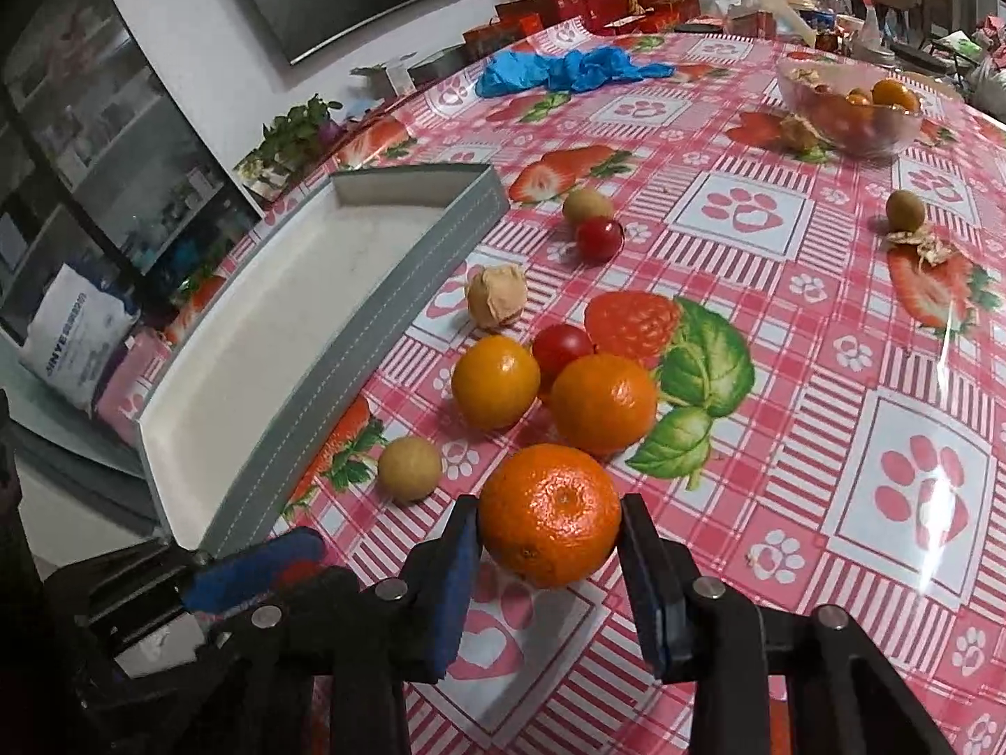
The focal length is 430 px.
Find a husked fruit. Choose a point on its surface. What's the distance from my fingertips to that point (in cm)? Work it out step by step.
Where the fingertips would meet: at (550, 518), depth: about 12.9 cm
Husked fruit: at (495, 296), depth: about 19.0 cm
Ahead = object depth - fingertip depth = 19.0 - 12.9 = 6.1 cm
Right of the fingertips: about -2.4 cm
Down from the fingertips: about -8.4 cm
Total distance = sqrt(ahead^2 + right^2 + down^2) = sqrt(6.1^2 + (-2.4)^2 + (-8.4)^2) = 10.7 cm
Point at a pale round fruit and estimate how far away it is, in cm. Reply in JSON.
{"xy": [409, 468], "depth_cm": 15.7}
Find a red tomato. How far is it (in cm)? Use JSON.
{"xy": [562, 344], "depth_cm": 16.9}
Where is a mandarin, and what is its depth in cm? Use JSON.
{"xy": [550, 515], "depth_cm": 10.1}
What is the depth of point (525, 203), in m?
0.265
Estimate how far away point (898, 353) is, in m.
0.141
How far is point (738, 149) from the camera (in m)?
0.245
